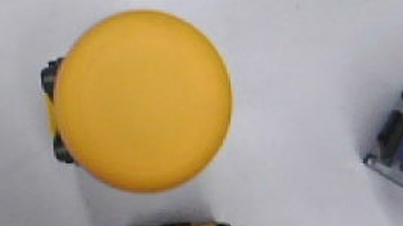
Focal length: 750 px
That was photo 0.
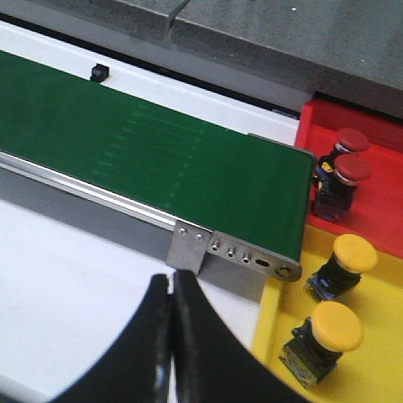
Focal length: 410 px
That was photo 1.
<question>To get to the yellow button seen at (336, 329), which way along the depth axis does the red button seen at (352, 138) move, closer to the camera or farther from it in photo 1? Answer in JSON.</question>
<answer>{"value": "closer"}</answer>
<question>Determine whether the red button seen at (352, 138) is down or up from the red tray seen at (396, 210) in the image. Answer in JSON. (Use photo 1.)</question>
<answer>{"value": "up"}</answer>
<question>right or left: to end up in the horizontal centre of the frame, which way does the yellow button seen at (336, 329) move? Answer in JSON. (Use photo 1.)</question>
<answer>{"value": "left"}</answer>
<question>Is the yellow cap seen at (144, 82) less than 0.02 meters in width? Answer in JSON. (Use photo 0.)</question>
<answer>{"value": false}</answer>
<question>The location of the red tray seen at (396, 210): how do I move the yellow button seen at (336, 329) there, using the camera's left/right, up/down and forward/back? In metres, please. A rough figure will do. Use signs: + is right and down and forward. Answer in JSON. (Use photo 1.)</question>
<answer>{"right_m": 0.15, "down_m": -0.08, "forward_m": 0.21}</answer>
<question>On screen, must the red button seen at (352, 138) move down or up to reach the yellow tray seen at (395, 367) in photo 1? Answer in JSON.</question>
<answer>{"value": "down"}</answer>
